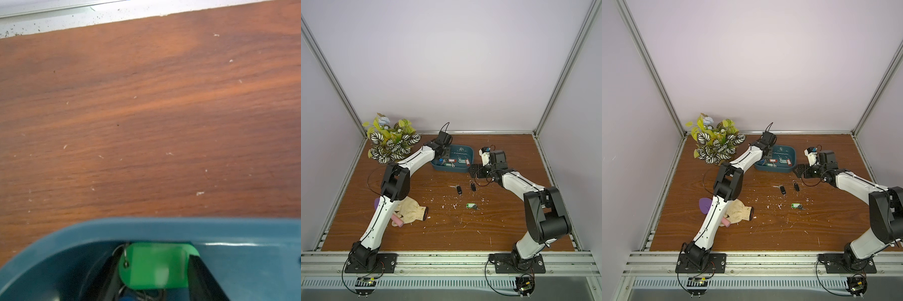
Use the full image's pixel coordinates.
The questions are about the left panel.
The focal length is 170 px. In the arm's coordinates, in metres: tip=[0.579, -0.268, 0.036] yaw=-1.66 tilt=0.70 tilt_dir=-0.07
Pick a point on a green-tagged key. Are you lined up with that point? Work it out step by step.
Green-tagged key: pixel (154, 266)
Going straight down, the gripper lands at: (150, 258)
Error right in the picture ≈ 0.002 m
Error up in the picture ≈ 0.001 m
Picture right, in the arm's axes = (cos(yaw), sin(yaw)) = (cos(-1.66), sin(-1.66)) = (-0.089, -0.996)
Picture up, in the arm's axes = (-sin(yaw), cos(yaw)) = (0.996, -0.089)
Move = error right * picture right + error up * picture up = 0.002 * (-0.089, -0.996) + 0.001 * (0.996, -0.089) = (0.001, -0.002) m
Goal = tip + move = (0.579, -0.268) + (0.001, -0.002) = (0.580, -0.270) m
Length of the move = sqrt(0.001^2 + (-0.002)^2) = 0.002 m
Lined up (within 0.02 m)? 0.002 < 0.02, so yes
